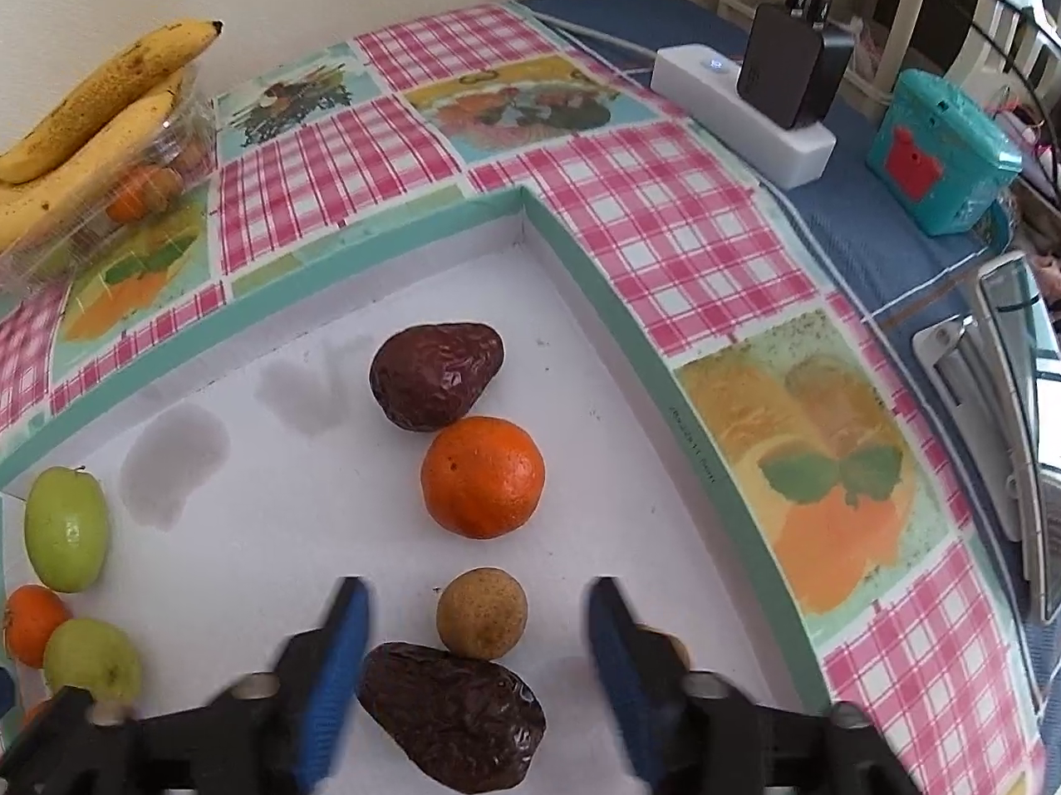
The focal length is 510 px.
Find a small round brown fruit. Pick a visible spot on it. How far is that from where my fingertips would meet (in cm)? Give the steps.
Where the fingertips would meet: pixel (479, 599), depth ≈ 12.9 cm
Small round brown fruit: pixel (483, 606), depth ≈ 13.1 cm
Forward = object depth - fingertip depth = 13.1 - 12.9 = 0.2 cm
Right of the fingertips ≈ 0.1 cm
Down from the fingertips ≈ 0.2 cm
Total distance = sqrt(forward^2 + right^2 + down^2) = sqrt(0.2^2 + 0.1^2 + 0.2^2) = 0.3 cm
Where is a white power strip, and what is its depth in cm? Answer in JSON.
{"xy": [695, 76], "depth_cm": 20.8}
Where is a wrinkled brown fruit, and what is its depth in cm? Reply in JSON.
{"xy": [469, 722], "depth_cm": 11.3}
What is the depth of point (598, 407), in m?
0.171
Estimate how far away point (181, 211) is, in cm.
23.9
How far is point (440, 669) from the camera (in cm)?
12.5
